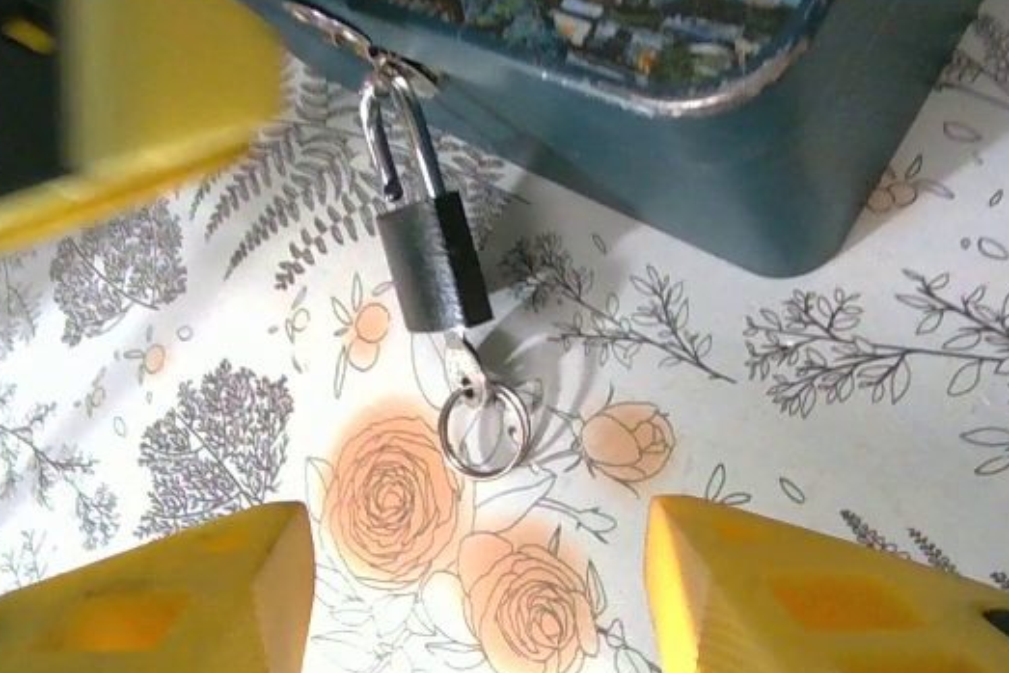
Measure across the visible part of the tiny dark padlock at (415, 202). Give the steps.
Physical span: about 5.4 cm
Opposite edges: (377, 65), (452, 329)
Span in the image = sqrt((452 - 377)^2 + (329 - 65)^2) = 274 px
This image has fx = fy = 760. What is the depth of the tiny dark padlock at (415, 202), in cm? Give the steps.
Depth = focal length * physical span / span in the image = 760 * 5.4 / 274 = 15.0 cm
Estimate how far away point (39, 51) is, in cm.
8.9
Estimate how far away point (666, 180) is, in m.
0.12
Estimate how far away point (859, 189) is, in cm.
13.4
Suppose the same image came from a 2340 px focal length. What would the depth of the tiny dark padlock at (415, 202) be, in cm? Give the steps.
Depth = focal length * physical span / span in the image = 2340 * 5.4 / 274 = 46.1 cm
